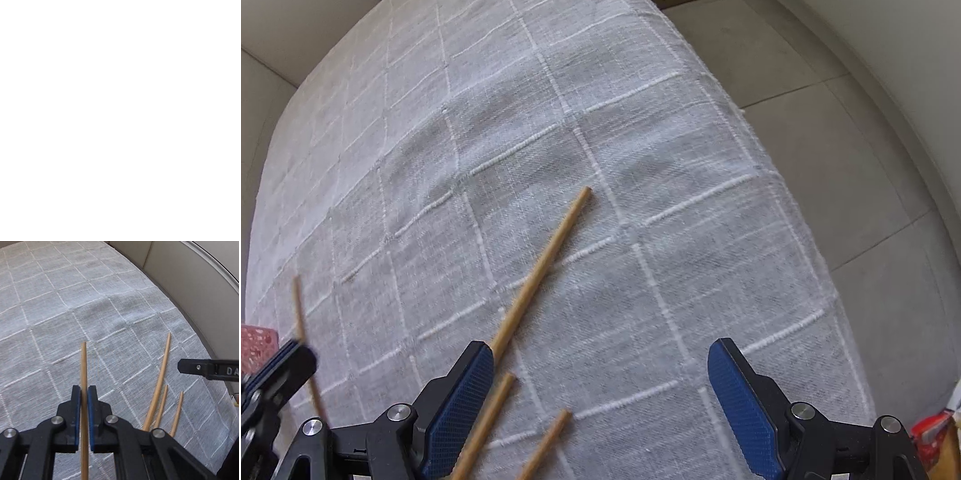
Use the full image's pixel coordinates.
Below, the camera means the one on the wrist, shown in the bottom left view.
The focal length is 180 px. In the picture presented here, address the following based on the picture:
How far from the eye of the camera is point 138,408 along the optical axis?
0.627ft

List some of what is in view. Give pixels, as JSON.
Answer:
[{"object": "chopstick", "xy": [83, 364]}]

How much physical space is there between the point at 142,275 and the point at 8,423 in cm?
38.5

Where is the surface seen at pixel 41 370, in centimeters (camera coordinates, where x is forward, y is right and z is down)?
(17.3, -9.5, 1.3)

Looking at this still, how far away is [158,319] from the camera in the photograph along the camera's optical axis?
265mm

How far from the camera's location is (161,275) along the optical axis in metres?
0.710

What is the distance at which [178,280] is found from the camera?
0.647 meters

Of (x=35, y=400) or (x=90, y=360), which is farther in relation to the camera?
(x=90, y=360)

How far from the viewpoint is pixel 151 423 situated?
18.7 centimetres

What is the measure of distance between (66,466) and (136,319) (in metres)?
0.235

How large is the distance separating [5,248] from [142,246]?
0.700 m

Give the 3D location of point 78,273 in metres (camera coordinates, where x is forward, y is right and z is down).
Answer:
(0.275, -0.076, -0.179)

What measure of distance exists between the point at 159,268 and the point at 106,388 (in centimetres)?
75.9

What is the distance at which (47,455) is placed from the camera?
0.047 m

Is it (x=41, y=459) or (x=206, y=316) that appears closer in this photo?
(x=41, y=459)

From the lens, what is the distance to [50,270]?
26.2 cm

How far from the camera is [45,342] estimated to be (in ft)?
0.623

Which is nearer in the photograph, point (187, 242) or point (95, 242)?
point (95, 242)
